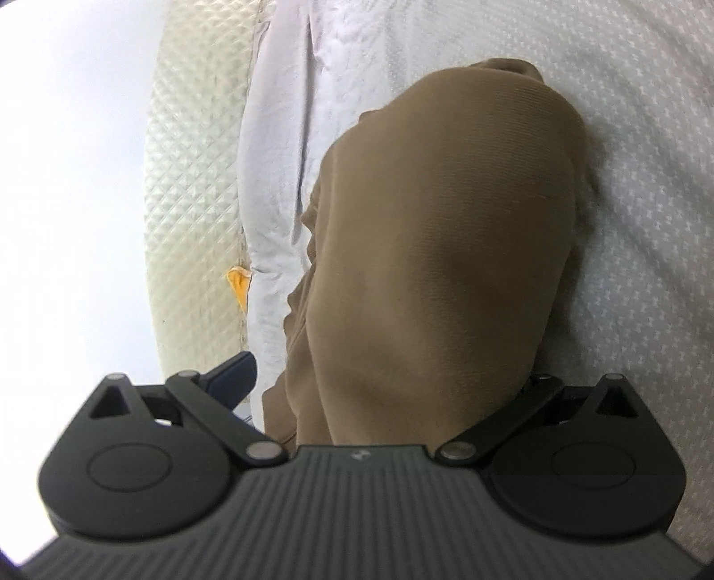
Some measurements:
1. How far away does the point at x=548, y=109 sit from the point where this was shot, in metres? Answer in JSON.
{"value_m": 0.07}
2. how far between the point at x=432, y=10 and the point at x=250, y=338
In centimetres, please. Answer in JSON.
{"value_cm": 96}
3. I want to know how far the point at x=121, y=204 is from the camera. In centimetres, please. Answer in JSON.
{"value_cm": 97}
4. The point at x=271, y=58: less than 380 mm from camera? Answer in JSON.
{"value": false}
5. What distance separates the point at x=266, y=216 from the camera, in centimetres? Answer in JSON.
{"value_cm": 75}
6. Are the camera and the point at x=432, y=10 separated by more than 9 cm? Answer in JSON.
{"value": true}
